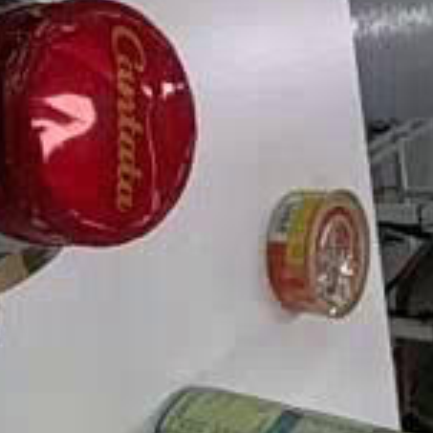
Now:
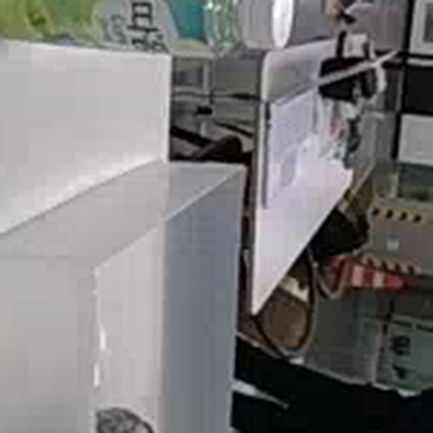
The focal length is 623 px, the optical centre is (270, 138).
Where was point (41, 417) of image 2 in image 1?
out of view
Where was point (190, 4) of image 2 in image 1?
out of view
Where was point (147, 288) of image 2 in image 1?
out of view
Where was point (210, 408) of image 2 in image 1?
out of view
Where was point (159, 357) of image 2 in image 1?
out of view
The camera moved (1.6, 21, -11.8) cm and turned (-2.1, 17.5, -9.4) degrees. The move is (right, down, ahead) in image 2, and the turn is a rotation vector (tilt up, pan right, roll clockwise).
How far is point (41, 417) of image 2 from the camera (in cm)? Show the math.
Match in image 1: out of view, so can't triangulate
Depth by eye ≈ 38.5 cm
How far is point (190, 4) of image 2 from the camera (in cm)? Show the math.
Match in image 1: out of view, so can't triangulate
Depth by eye ≈ 32.3 cm
